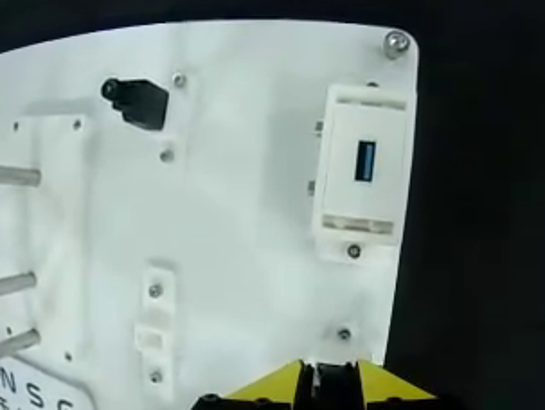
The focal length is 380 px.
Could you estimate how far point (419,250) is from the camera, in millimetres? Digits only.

136

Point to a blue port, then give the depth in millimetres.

(367,168), 115 millimetres

